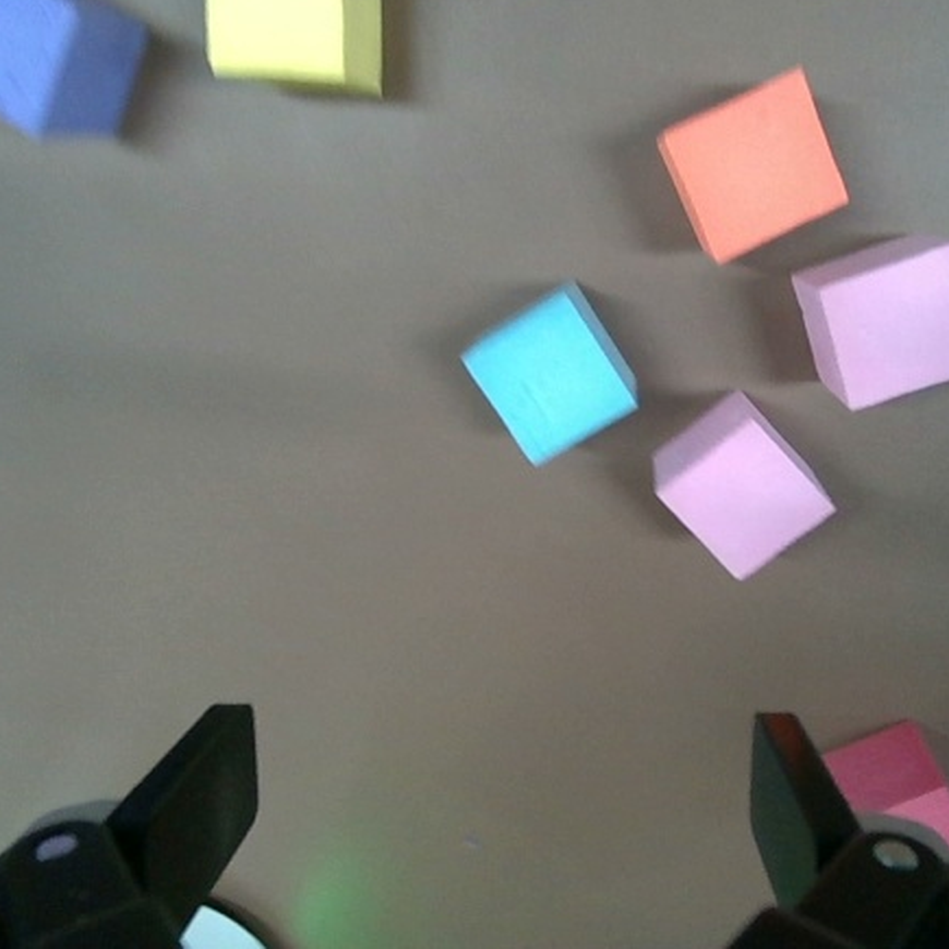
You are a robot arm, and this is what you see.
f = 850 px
### Is the orange block at pixel (753, 169) on the gripper's right or left side?
Right.

### How far to go forward till I'm level with the light blue block at pixel (548, 369)?
Around 23.9 cm.

### Relative move from jaws to the pink end block at pixel (889, 773)?
Right 19.7 cm, then down 15.7 cm, then forward 30.0 cm.

### How deep is the orange block at pixel (753, 169) relative to the fingertips, in the gripper's pointing direction?
Around 21.2 cm.

### Need the left-right offset of the light blue block at pixel (548, 369) wrt the fingertips.
Right 0.5 cm.

